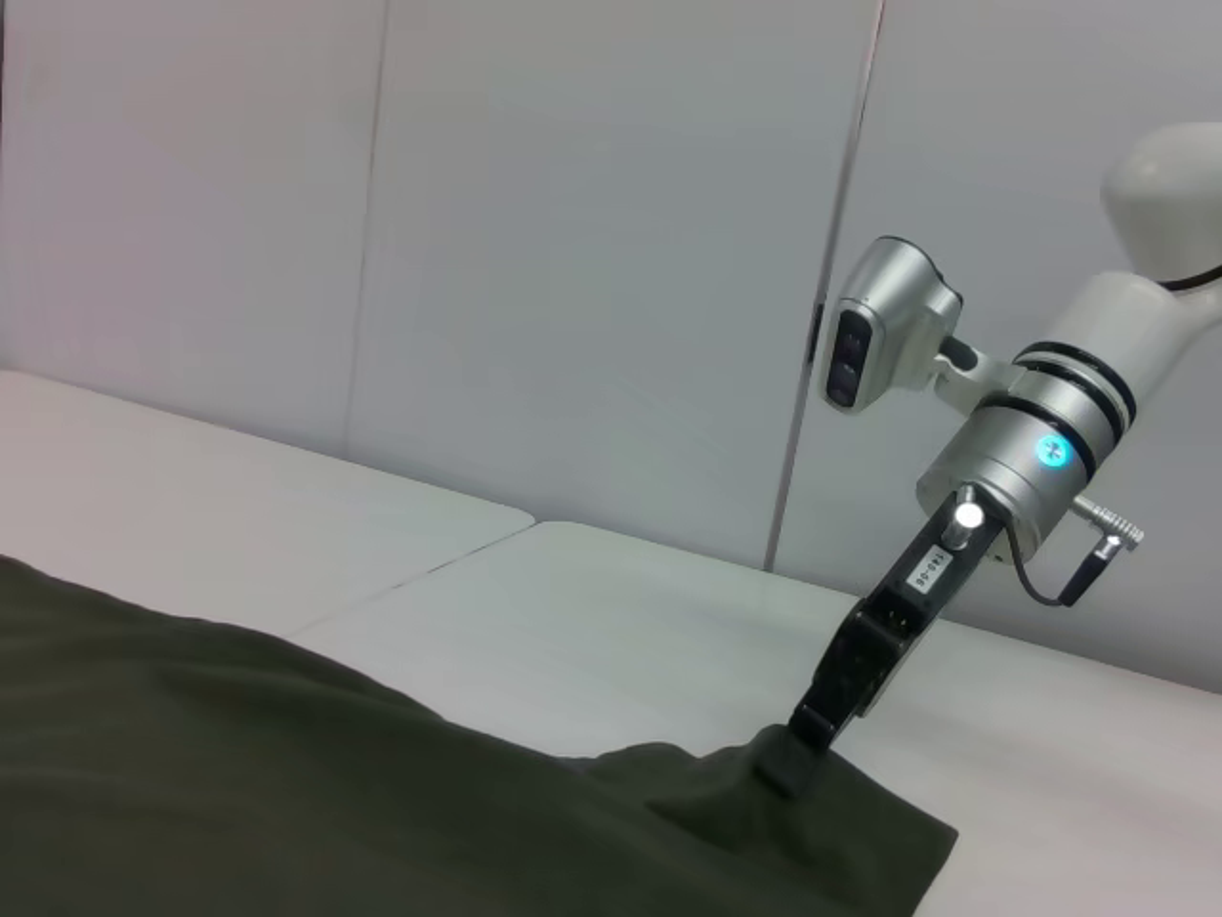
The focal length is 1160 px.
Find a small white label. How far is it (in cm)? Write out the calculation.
Pixel: (936, 562)
Edges: (914, 589), (944, 551)
Apparent span = √((944 - 914)² + (589 - 551)²) = 48 px
True span ≈ 2.1 cm
Depth = focal length × true span / apparent span = 1160 × 2.1 / 48 = 50.8 cm
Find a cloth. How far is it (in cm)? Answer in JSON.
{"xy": [197, 768], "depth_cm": 46.6}
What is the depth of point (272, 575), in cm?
70.0
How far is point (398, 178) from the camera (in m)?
0.92
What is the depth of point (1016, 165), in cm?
75.2
